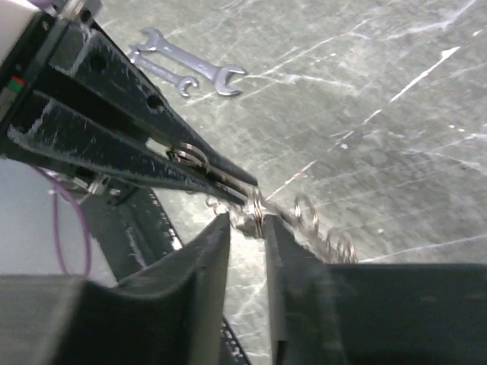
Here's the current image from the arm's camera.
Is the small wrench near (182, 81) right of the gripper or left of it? left
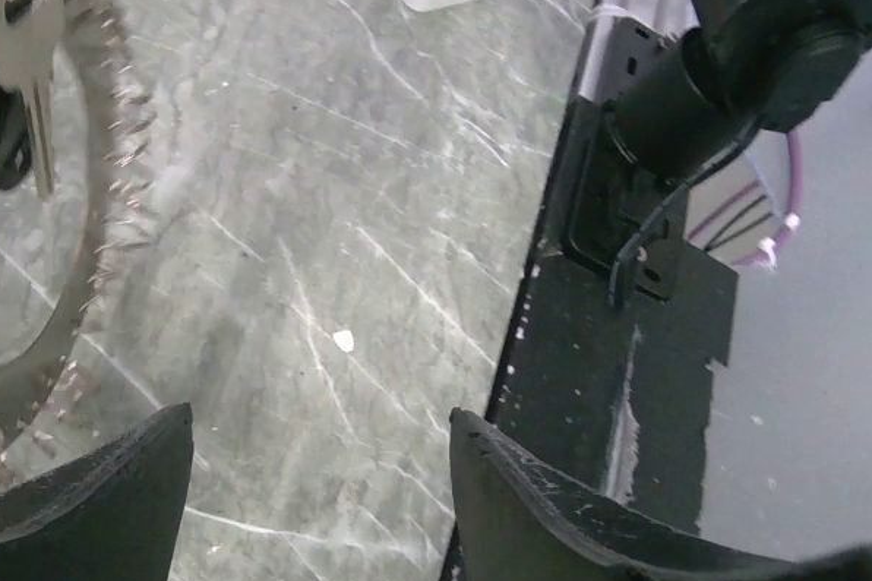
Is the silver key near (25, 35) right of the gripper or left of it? left
